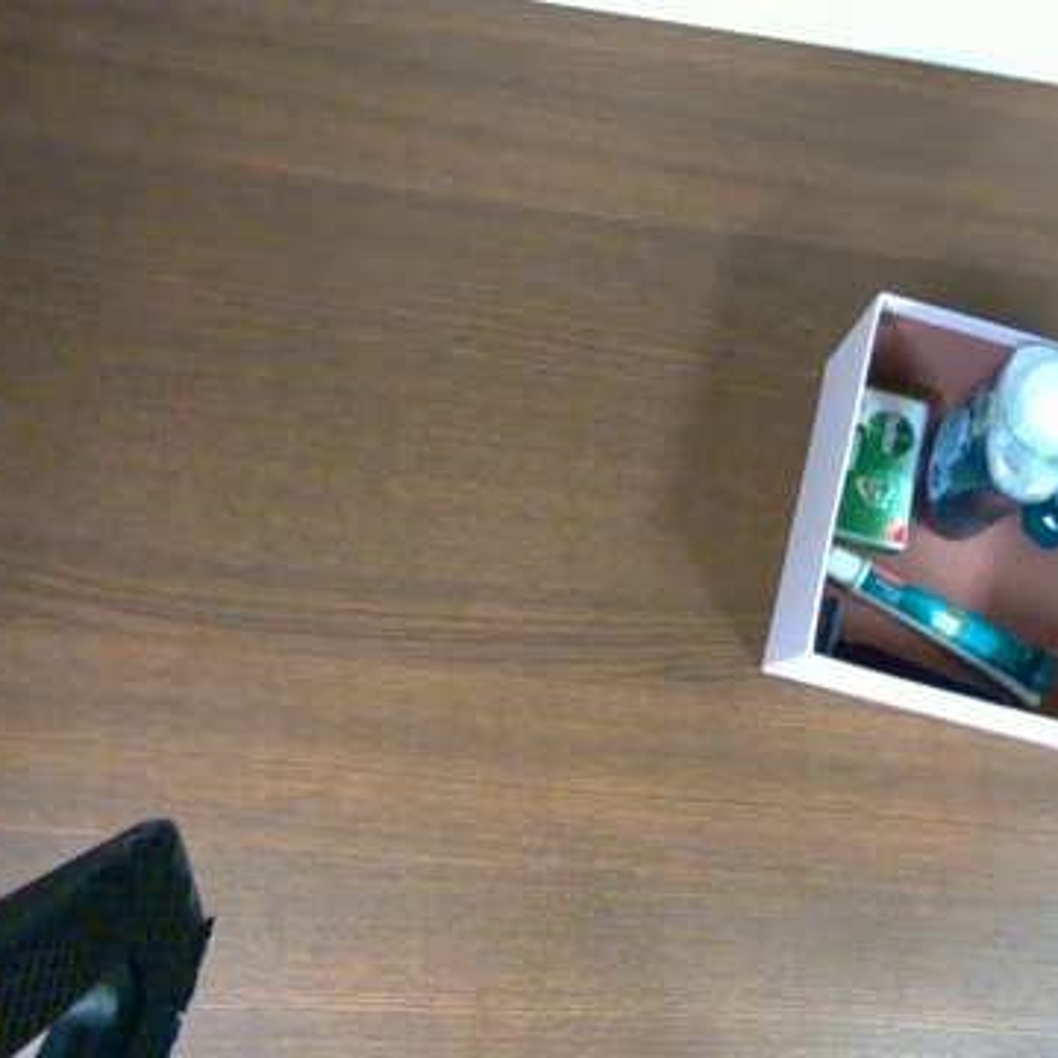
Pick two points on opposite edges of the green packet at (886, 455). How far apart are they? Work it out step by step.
True size ~ 9.1 cm
Edges: (868, 548), (898, 395)
Apparent size = sqrt((898 - 868)**2 + (548 - 395)**2) = 156 px
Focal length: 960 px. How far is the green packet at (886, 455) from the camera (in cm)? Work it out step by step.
Depth = focal length * true size / apparent size = 960 * 9.1 / 156 = 56.0 cm
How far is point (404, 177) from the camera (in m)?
0.568
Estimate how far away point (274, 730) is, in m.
0.487
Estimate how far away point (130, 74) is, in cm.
56.2
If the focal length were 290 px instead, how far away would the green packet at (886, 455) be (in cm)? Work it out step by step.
Depth = focal length * true size / apparent size = 290 * 9.1 / 156 = 16.9 cm
